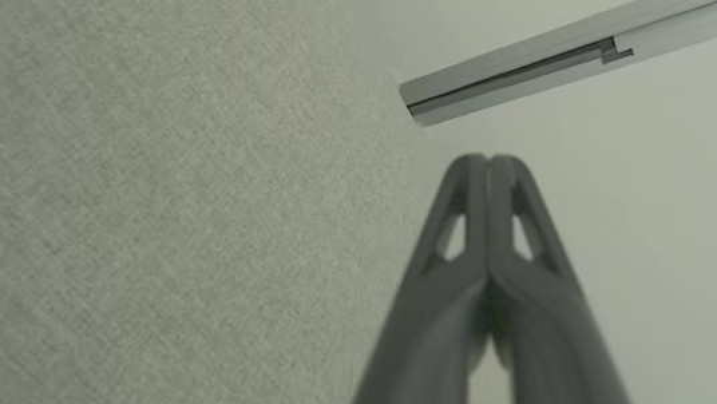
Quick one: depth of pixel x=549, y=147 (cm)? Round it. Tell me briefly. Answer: Close to 75 cm.
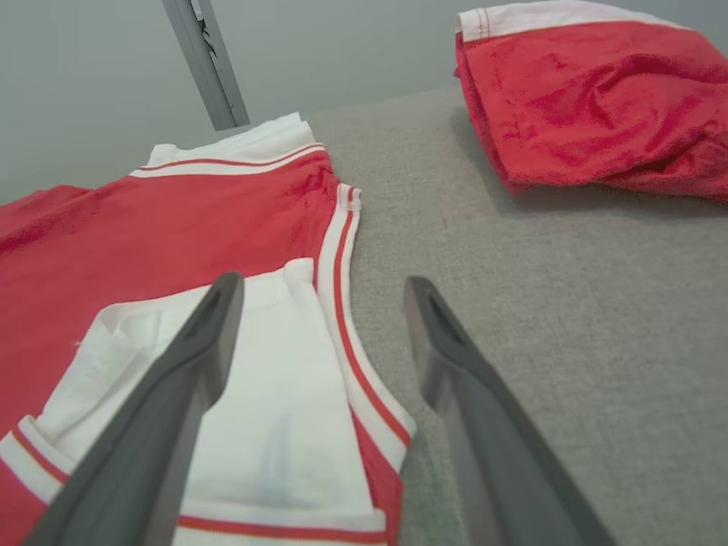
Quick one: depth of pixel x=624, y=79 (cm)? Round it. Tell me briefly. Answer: Close to 22 cm.
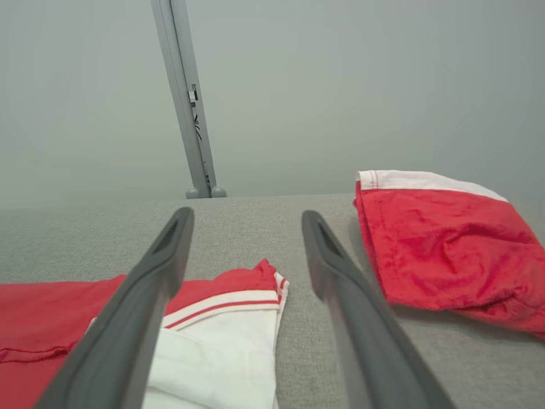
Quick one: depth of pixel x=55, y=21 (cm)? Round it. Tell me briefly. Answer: Close to 54 cm.
